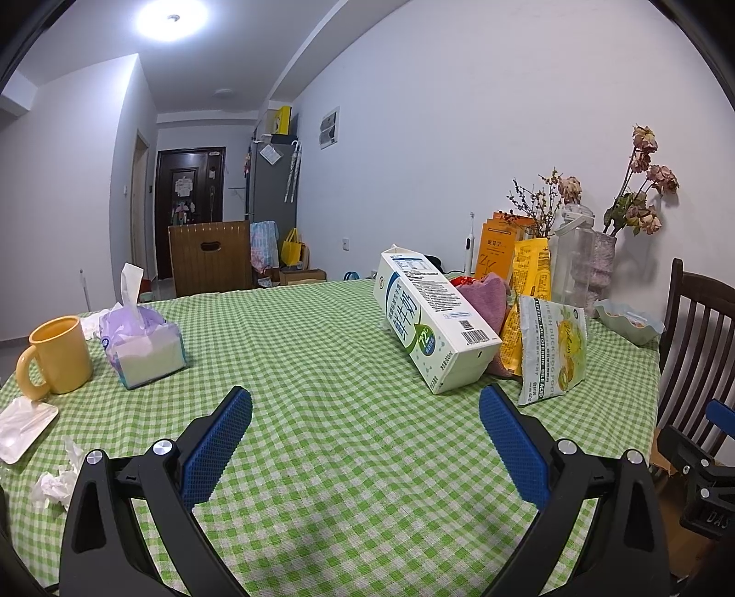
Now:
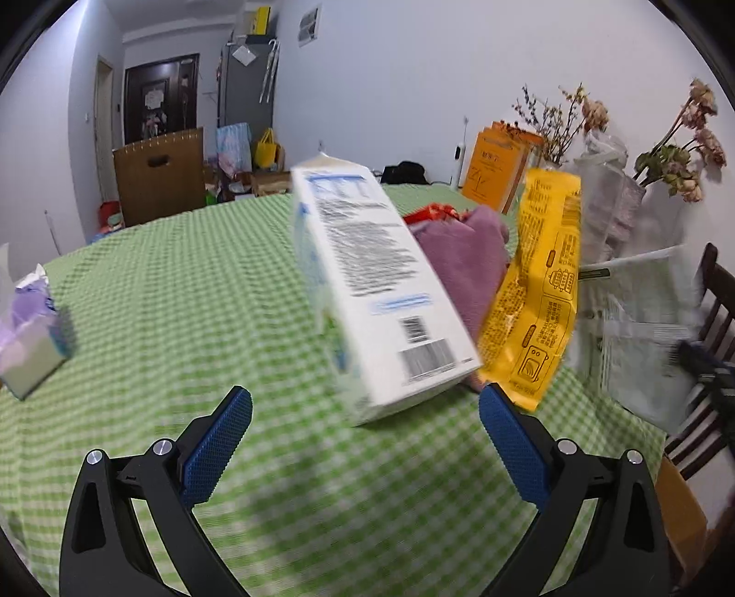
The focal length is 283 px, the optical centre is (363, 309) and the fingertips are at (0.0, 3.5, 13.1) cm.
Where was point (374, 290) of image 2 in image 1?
[443, 309]
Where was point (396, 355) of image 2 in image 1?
[460, 334]
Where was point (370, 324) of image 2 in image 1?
[445, 322]
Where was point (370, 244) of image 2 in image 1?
[435, 291]
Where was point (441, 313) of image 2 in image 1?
[477, 319]
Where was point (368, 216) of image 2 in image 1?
[430, 278]
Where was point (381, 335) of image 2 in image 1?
[451, 326]
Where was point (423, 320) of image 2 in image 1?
[470, 322]
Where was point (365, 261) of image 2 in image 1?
[435, 298]
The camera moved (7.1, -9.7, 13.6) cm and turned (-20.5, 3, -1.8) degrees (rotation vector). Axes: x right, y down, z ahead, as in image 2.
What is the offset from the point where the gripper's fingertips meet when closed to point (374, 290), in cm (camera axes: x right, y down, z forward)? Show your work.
Same point in image 1: (443, 309)
Lens distortion: small
Corrected for the turn = (443, 309) rotated by (20.5, -3, 1.8) degrees = (433, 206)
Shift in y = 206 - 290 = -84 px
Pixels from centre = 206 - 309 = -103 px
Depth = (focal length * move down - pixels from centre * move ahead) / shift = (283 * (-9.7) - (-103) * 13.6) / (-84) = (-2745.1 - (-1400.8)) / (-84) = -1344.3 / (-84) = 16.0 cm
Right of the camera = (x - centre x) * depth / focal length = (374 - 363) * 16.0 / 283 = 0.6 cm
Down from the camera = (y - centre y) * depth / focal length = (290 - 309) * 16.0 / 283 = -1.1 cm
From the fingertips = (right, down, depth) - fingertips = (0.6, -1.1, 16.0) - (0.0, 3.5, 13.1) = (0.6, -4.6, 2.9) cm
Would the fingertips close on that exact spot? no
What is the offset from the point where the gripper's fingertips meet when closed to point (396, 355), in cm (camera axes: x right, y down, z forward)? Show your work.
Same point in image 1: (460, 334)
Lens distortion: small
Corrected for the turn = (460, 334) rotated by (20.5, -3, 1.8) degrees = (447, 234)
Shift in y = 234 - 355 = -121 px
Pixels from centre = 234 - 309 = -75 px
Depth = (focal length * move down - pixels from centre * move ahead) / shift = (283 * (-9.7) - (-75) * 13.6) / (-121) = (-2745.1 - (-1020)) / (-121) = -1725.1 / (-121) = 14.3 cm
Right of the camera = (x - centre x) * depth / focal length = (396 - 363) * 14.3 / 283 = 1.7 cm
Down from the camera = (y - centre y) * depth / focal length = (355 - 309) * 14.3 / 283 = 2.3 cm
From the fingertips = (right, down, depth) - fingertips = (1.7, 2.3, 14.3) - (0.0, 3.5, 13.1) = (1.7, -1.2, 1.2) cm
Would the fingertips close on that exact spot? maybe
